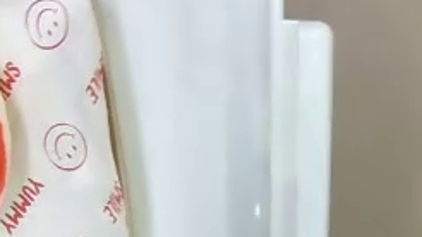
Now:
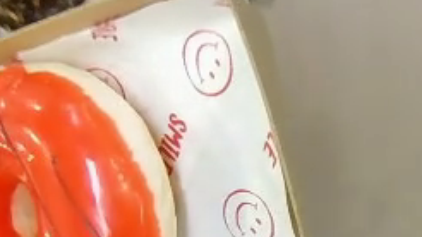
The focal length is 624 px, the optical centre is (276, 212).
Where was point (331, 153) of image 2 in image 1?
[415, 61]
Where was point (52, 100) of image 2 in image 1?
moved
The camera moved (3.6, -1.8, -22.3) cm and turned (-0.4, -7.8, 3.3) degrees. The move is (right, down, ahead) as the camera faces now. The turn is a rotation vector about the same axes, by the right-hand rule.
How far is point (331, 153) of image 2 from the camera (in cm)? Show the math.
Same point in image 1: (415, 61)
Lens distortion: too large to triangulate
Estimated depth ≈ 42.7 cm
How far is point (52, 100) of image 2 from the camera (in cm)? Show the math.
Same point in image 1: it moved, so can't triangulate
Estimated depth ≈ 15.4 cm
